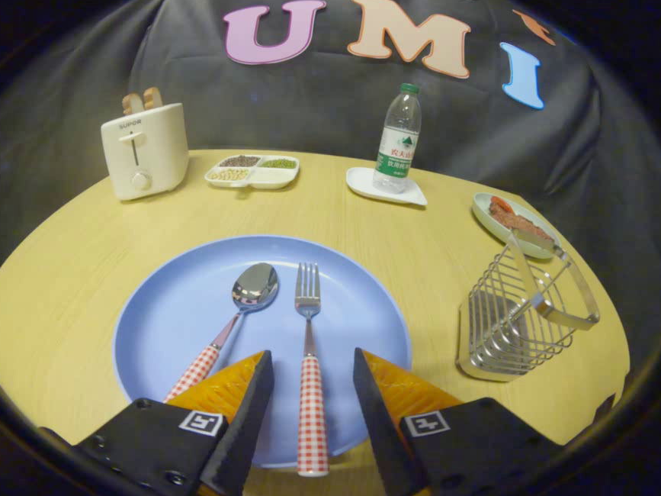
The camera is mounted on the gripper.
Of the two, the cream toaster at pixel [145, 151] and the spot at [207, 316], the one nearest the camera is the spot at [207, 316].
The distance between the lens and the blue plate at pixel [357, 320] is 17.7 centimetres.
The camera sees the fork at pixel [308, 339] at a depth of 15.5 centimetres.
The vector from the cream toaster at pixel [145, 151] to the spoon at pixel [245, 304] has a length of 30.2 centimetres.
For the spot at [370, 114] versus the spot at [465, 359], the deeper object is the spot at [370, 114].
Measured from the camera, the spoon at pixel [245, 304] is 17.8 centimetres away.
